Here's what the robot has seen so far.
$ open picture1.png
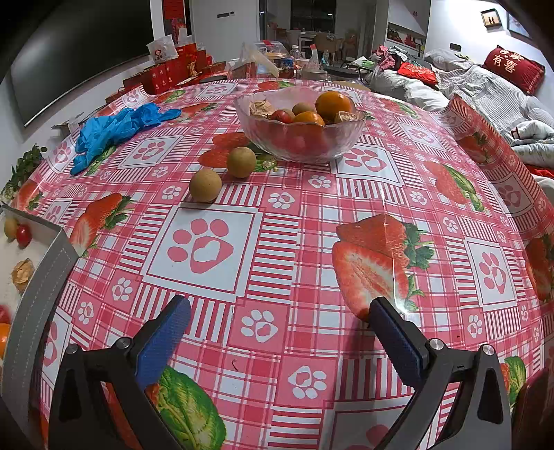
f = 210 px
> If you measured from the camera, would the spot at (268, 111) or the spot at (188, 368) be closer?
The spot at (188, 368).
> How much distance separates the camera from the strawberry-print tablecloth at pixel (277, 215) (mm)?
153 mm.
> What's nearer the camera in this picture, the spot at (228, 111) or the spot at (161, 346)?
The spot at (161, 346).
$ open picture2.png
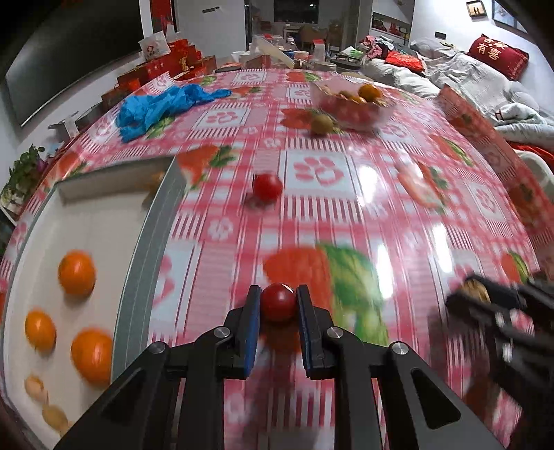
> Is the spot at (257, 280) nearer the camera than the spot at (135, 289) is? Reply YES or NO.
NO.
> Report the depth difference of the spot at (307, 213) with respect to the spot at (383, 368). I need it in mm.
106 mm.
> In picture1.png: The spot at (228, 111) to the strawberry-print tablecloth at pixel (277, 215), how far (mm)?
227 mm.
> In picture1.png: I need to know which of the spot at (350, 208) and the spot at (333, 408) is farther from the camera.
The spot at (350, 208).
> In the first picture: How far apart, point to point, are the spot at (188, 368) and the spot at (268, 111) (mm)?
220 mm.
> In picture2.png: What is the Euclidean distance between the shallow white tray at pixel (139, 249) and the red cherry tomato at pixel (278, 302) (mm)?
89 mm.
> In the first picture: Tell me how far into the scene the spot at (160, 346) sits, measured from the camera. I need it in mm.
72 mm.
